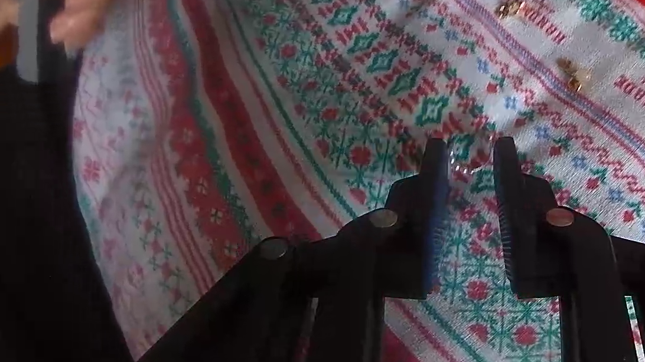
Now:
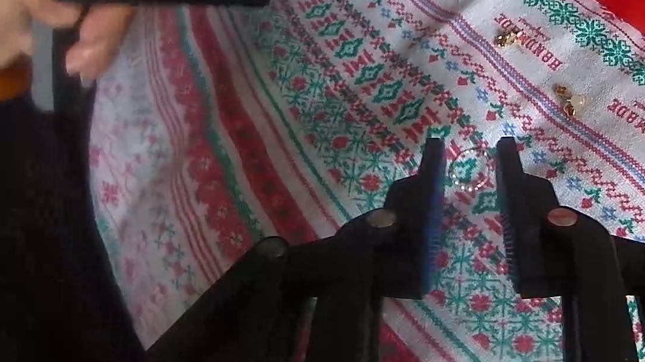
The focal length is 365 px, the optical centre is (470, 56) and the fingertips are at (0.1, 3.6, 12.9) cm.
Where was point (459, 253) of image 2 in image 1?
[456, 235]
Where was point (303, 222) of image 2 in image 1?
[286, 198]
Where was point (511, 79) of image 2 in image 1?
[513, 51]
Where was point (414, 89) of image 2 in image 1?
[410, 59]
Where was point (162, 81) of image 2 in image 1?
[147, 51]
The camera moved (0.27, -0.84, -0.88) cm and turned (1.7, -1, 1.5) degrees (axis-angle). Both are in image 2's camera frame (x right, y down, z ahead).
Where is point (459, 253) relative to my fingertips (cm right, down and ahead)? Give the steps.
In image 1: (456, 235)
Lens distortion: too large to triangulate
Depth ≈ 11.7 cm
Right of the camera ≈ -0.4 cm
Down from the camera ≈ 7.1 cm
From the fingertips = (right, down, depth) − fingertips = (-0.4, 7.1, 11.7) − (0.1, 3.6, 12.9) = (-0.5, 3.5, -1.2) cm
Between the fingers? no
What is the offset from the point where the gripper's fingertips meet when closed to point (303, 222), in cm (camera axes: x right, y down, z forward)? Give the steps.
In image 1: (286, 198)
Lens distortion: too large to triangulate
Depth ≈ 11.9 cm
Right of the camera ≈ -6.4 cm
Down from the camera ≈ 6.4 cm
From the fingertips = (right, down, depth) − fingertips = (-6.4, 6.4, 11.9) − (0.1, 3.6, 12.9) = (-6.5, 2.8, -1.0) cm
Between the fingers? no
